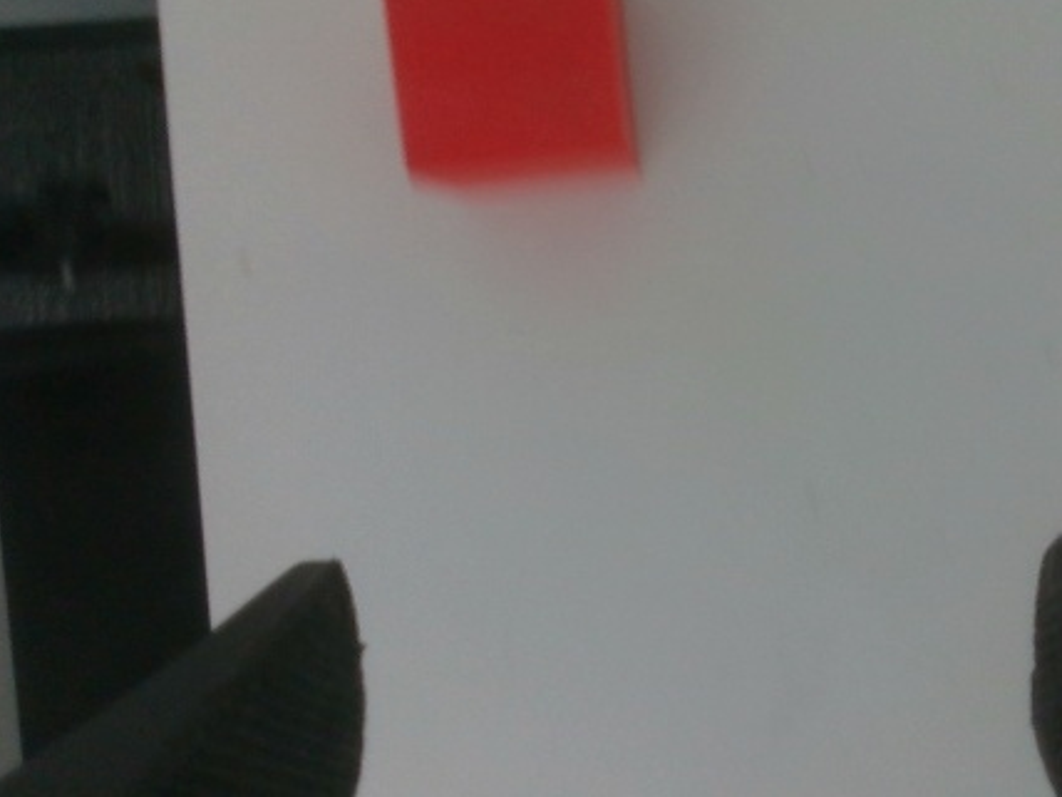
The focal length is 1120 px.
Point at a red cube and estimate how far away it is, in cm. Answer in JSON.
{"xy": [504, 1], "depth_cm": 24.1}
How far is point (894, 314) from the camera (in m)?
0.298
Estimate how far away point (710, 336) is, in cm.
30.1
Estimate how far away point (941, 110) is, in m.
0.294
